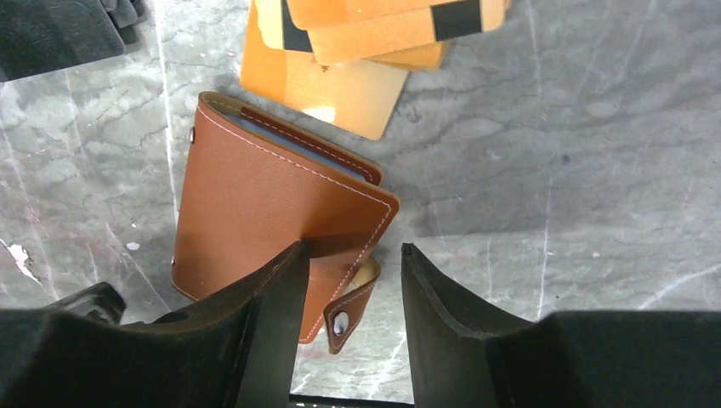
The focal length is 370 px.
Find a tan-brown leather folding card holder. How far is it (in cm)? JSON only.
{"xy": [279, 189], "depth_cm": 13.9}
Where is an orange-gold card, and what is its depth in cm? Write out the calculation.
Position in the image: (346, 93)
Edge pixels: (244, 43), (392, 110)
Apparent size = sqrt((392 - 244)^2 + (110 - 43)^2) = 162 px
Physical size ≈ 5.4 cm
Distance = focal length * physical size / apparent size = 370 * 5.4 / 162 = 12.3 cm
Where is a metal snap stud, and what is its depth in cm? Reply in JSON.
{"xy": [341, 318], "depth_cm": 15.3}
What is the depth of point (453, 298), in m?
0.086
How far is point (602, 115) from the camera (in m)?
0.120
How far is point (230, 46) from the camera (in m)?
0.125
